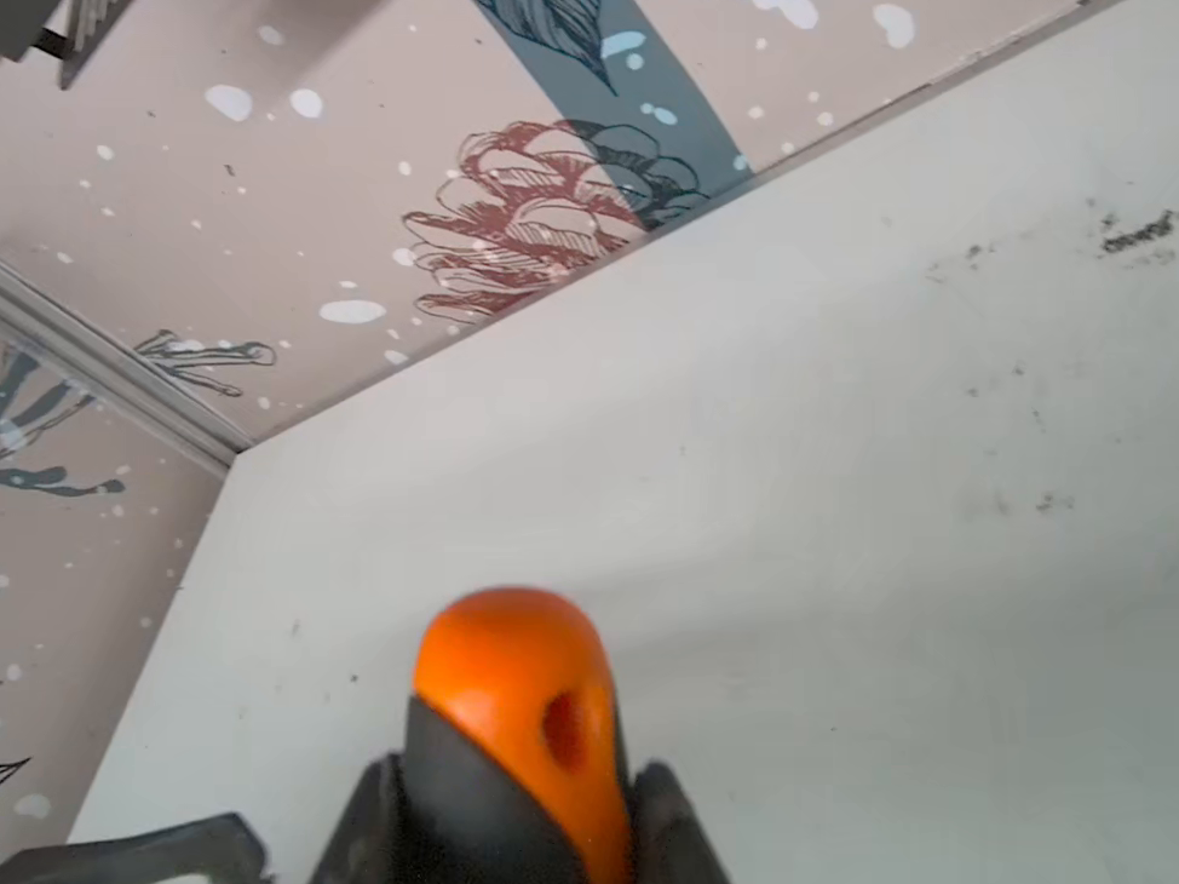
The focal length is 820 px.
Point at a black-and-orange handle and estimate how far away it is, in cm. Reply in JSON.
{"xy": [518, 845], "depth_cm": 7.6}
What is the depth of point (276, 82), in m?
0.590
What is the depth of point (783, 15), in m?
0.485
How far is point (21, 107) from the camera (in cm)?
64.2
